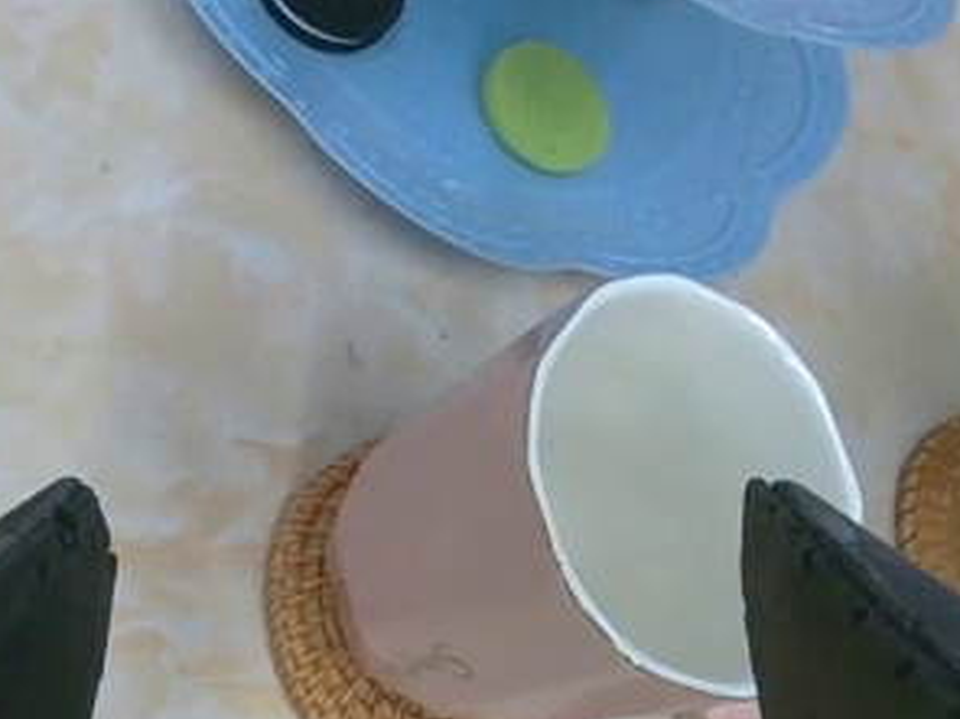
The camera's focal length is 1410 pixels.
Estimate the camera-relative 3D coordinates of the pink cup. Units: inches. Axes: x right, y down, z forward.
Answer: (0.8, 1.3, 9.8)
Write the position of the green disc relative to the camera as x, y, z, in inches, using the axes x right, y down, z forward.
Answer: (1.5, -2.7, 17.1)
